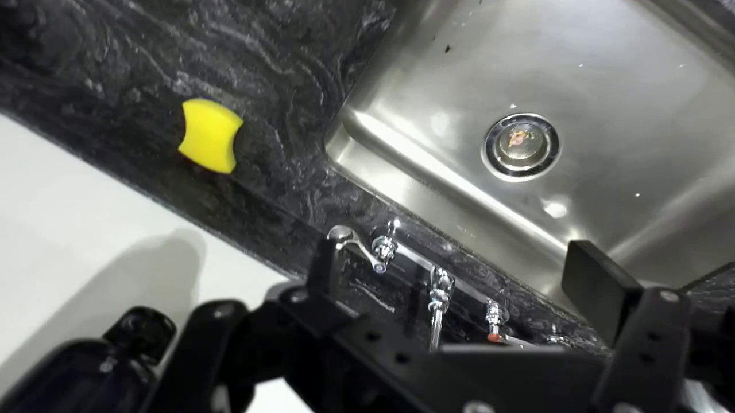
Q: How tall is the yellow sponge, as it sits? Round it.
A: 3 centimeters
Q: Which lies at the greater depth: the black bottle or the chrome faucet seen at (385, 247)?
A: the chrome faucet
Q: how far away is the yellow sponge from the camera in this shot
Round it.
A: 57 centimeters
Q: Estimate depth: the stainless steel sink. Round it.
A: 58 centimeters
